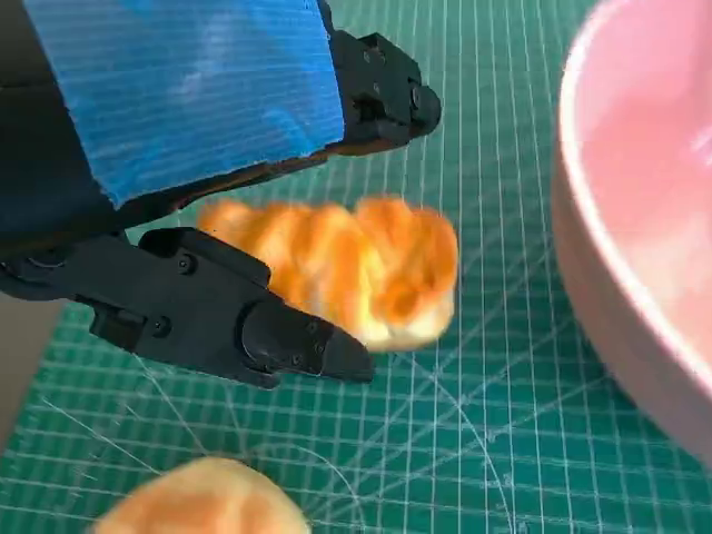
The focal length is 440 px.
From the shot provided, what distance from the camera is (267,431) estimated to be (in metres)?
0.181

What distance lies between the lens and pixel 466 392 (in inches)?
7.11

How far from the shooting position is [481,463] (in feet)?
0.550

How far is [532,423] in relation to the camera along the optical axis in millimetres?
173

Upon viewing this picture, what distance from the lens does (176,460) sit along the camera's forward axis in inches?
7.06

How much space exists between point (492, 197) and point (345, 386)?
0.121 m

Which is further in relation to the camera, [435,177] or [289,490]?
[435,177]

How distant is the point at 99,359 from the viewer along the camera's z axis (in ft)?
0.665

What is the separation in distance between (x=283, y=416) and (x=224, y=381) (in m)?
0.031

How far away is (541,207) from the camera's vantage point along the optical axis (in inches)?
8.58

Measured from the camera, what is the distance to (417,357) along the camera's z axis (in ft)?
0.621

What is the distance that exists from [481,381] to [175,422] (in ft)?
0.431

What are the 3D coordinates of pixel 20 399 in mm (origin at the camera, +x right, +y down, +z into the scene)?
(-152, 59, 197)

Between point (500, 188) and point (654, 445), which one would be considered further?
point (500, 188)

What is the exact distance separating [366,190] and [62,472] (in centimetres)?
18.9

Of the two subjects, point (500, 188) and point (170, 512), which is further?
point (500, 188)

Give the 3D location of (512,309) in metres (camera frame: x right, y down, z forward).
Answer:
(0.071, 0.018, 0.195)

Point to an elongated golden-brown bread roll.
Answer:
(357, 267)
